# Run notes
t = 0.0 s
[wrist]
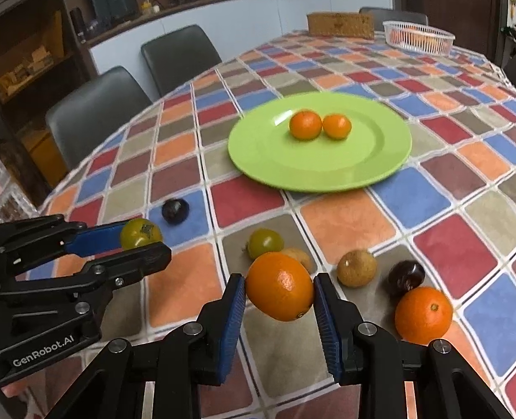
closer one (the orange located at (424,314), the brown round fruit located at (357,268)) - the orange
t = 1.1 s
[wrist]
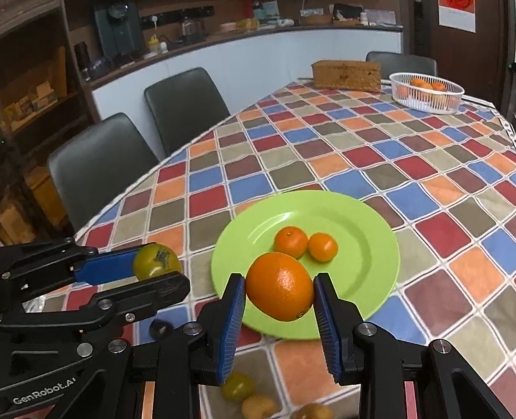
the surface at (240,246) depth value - 32.0 cm
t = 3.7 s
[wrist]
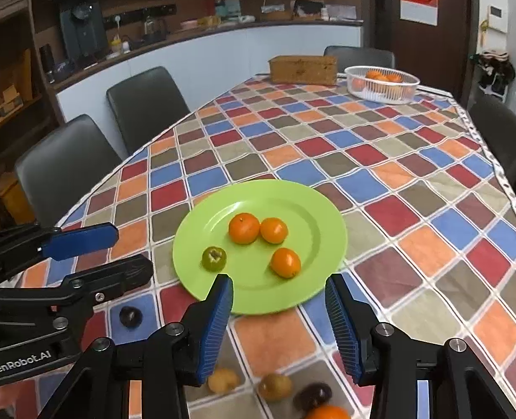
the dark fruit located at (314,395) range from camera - 16.7 cm
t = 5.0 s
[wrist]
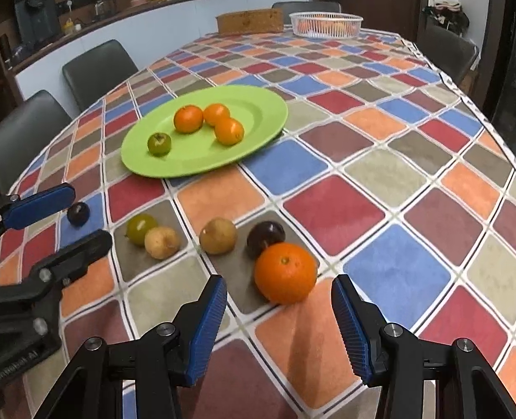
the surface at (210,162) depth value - 24.3 cm
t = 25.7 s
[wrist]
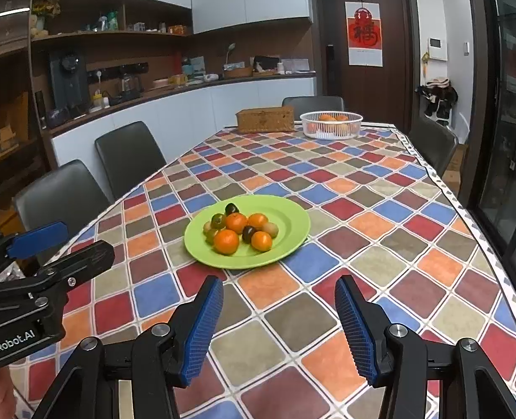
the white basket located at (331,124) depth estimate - 87.1 cm
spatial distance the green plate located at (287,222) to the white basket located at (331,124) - 57.4 cm
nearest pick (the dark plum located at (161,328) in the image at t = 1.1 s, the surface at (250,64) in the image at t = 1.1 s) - the dark plum located at (161,328) in the image at t = 1.1 s
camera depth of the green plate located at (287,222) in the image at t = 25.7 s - 45.5 cm
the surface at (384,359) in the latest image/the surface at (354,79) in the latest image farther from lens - the surface at (354,79) in the latest image
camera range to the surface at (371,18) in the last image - 173.7 cm
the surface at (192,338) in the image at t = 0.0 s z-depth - 7.1 cm
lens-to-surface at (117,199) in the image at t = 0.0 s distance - 30.6 cm
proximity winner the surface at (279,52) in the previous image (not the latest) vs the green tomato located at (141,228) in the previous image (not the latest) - the green tomato located at (141,228) in the previous image (not the latest)
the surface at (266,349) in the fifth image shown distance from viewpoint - 25.7 cm
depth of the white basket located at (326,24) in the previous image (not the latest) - 63.1 cm
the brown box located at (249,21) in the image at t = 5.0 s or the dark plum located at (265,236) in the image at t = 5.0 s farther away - the brown box
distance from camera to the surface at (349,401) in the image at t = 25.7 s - 18.6 cm
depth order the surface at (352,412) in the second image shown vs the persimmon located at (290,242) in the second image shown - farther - the persimmon located at (290,242) in the second image shown
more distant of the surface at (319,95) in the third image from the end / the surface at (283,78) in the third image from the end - the surface at (283,78) in the third image from the end
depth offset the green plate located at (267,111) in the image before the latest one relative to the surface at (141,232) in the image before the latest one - 11.6 cm
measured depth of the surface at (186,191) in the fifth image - 64.9 cm
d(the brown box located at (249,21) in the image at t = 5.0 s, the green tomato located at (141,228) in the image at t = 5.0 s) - 93.6 cm
